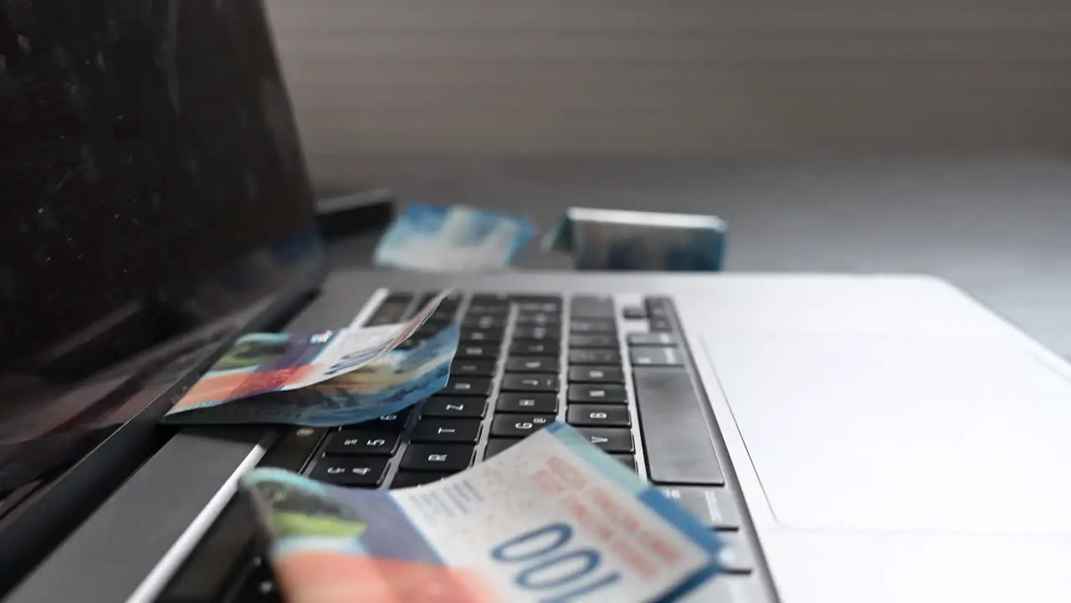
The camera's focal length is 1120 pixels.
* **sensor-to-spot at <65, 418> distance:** 26.2 cm
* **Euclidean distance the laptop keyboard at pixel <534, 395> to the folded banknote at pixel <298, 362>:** 6.6 cm
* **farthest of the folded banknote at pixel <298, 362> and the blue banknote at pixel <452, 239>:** the blue banknote
